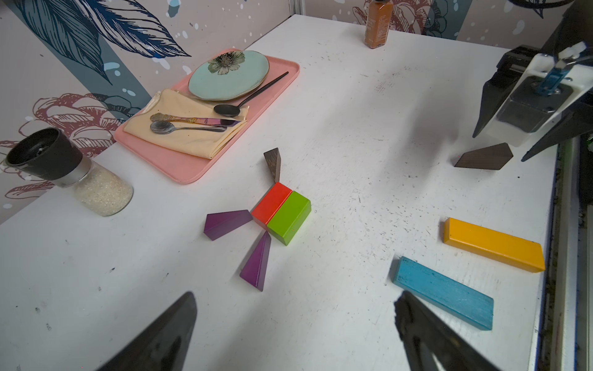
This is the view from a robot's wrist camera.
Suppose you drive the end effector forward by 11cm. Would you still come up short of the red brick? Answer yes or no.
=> yes
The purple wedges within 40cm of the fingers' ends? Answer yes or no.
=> yes
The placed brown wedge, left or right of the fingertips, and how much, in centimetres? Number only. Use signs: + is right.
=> -3.4
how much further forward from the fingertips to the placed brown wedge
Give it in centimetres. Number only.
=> 24.0
